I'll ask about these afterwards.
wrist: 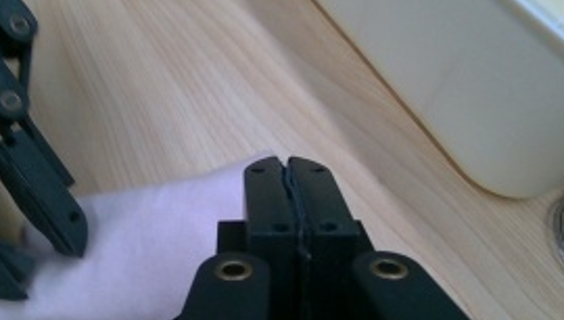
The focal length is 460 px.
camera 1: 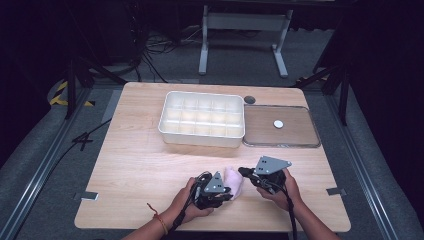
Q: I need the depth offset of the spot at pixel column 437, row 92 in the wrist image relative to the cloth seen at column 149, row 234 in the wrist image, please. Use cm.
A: About 7.6 cm.
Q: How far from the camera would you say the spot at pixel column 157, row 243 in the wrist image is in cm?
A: About 12.5 cm.
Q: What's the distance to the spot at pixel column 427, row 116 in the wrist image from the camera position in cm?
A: About 21.8 cm.
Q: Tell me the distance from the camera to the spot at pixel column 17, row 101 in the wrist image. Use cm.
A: About 12.2 cm.
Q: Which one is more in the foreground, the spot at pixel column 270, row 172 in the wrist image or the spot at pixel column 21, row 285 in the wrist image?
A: The spot at pixel column 270, row 172 in the wrist image.
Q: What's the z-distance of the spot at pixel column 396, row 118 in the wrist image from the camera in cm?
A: About 22.7 cm.
